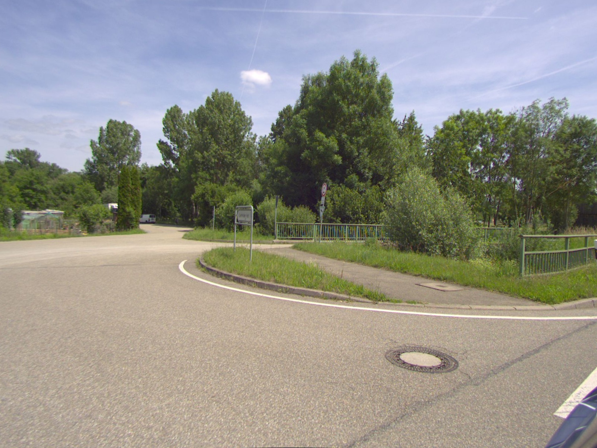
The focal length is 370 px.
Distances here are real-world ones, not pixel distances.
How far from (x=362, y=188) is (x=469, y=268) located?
17.9 meters

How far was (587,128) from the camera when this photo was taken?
36.8 meters

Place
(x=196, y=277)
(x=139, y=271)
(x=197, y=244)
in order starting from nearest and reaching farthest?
(x=196, y=277) → (x=139, y=271) → (x=197, y=244)

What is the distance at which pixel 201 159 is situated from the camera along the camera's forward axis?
187ft

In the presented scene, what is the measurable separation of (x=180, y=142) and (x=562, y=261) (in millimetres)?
70913

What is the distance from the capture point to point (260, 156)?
49862 mm

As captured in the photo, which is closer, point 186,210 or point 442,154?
point 442,154

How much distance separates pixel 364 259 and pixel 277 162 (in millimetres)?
21145

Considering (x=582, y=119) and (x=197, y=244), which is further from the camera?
(x=582, y=119)

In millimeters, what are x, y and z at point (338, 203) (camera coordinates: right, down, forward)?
(2657, -1330, 24632)

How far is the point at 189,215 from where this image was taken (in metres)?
77.7

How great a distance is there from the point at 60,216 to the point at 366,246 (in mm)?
44301

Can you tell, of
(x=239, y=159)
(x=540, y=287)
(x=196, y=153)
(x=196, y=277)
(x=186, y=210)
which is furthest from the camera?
(x=186, y=210)

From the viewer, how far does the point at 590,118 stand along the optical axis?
37216 mm

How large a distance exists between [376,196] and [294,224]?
240 inches

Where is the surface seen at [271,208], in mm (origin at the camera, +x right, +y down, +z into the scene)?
(-1911, -1056, 25688)

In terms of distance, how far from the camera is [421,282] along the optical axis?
8180mm

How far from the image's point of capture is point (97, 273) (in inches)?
355

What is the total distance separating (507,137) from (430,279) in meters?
38.1

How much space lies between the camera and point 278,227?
23.9 m

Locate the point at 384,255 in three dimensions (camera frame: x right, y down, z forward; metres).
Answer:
(2.71, 0.95, 11.74)

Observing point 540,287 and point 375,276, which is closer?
point 540,287

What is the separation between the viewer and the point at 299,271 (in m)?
8.12
